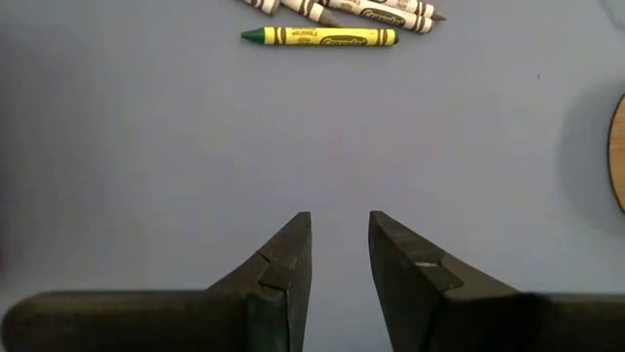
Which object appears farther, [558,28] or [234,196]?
[558,28]

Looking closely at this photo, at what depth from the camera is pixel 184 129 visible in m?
0.164

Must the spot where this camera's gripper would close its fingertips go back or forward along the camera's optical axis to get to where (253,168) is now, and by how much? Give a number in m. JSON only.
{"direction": "forward", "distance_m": 0.064}

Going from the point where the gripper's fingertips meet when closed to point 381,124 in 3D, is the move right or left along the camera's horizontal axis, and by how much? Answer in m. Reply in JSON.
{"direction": "right", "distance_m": 0.030}

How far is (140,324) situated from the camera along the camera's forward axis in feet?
0.120

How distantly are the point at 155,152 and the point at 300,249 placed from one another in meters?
0.118

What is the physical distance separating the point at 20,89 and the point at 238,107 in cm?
9.8

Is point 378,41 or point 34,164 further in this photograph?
point 378,41

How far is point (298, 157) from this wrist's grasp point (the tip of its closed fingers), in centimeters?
7.8

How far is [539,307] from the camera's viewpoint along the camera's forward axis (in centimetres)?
3.6

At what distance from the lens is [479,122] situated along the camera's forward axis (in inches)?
8.31

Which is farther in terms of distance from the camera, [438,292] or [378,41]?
[378,41]

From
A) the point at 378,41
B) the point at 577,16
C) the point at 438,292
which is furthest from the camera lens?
the point at 577,16

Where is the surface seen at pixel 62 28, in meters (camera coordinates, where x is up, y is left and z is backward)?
(0.069, 0.119, -0.150)

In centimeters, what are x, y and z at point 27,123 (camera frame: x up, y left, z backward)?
(2.3, 13.2, -14.6)

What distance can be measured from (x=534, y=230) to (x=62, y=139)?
0.288m

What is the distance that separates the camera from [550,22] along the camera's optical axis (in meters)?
0.228

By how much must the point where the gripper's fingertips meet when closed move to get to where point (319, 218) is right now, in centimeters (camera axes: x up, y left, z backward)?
(-0.7, 0.7, -7.3)

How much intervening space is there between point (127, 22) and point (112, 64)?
0.072 ft

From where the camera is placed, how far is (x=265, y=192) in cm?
17.4

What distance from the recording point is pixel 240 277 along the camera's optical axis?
0.064m

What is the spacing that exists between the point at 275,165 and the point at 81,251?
10.3 cm

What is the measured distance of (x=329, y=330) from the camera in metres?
0.182

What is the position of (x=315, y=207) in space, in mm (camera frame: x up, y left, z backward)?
(-19, -2, -182)

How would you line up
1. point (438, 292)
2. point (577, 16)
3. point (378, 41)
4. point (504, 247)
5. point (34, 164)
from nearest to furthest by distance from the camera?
point (438, 292), point (34, 164), point (378, 41), point (504, 247), point (577, 16)

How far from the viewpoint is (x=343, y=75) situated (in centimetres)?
18.7

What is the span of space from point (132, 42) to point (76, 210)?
86 mm
